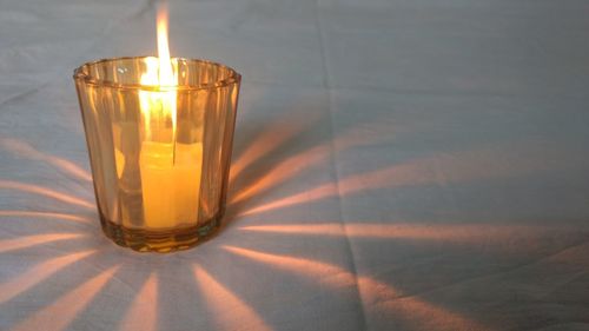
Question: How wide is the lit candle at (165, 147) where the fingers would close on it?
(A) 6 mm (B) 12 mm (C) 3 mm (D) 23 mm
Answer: D

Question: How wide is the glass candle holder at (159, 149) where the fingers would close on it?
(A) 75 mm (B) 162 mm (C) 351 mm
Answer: A

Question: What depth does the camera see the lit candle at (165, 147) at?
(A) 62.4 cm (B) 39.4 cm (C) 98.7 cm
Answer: B

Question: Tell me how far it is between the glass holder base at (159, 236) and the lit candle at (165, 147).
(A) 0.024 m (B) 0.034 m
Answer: B

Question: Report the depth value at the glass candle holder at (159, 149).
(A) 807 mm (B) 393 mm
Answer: B

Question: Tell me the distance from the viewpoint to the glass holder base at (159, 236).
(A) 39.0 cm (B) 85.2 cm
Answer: A

